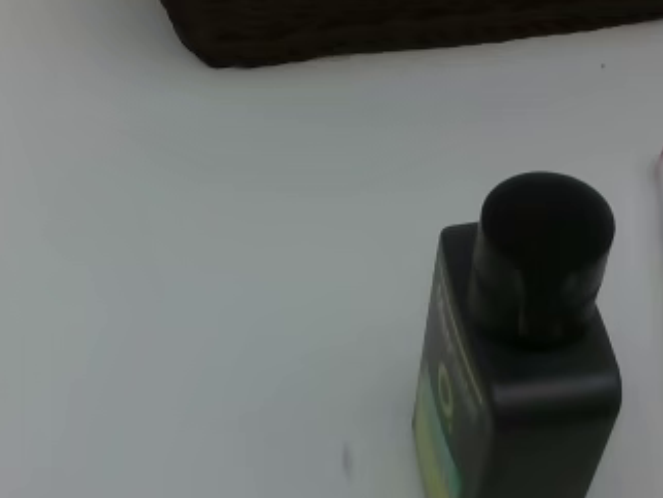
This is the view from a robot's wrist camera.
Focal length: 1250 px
0.2 m — is pixel (268, 130) closer than that to the camera? Write 1 for yes and 0 for no.
0
Which is further into the scene, pixel (396, 387) or the pump bottle at (517, 406)?
pixel (396, 387)
From the camera, how far is pixel (546, 381)? (Unit: m)
0.332
Depth ordering question: pixel (604, 398) in front of pixel (379, 424) relative to the camera? Write 1 for yes and 0 for no.
1
How long would a straight line from pixel (604, 398) to the pump bottle at (517, 406) be? (Unit: m)
0.022
If I'm looking through this camera, how far away is pixel (180, 7)? (Unit: m)
0.528
Give an estimate of the distance between pixel (546, 381) and pixel (268, 130). (Unit: m)
0.234
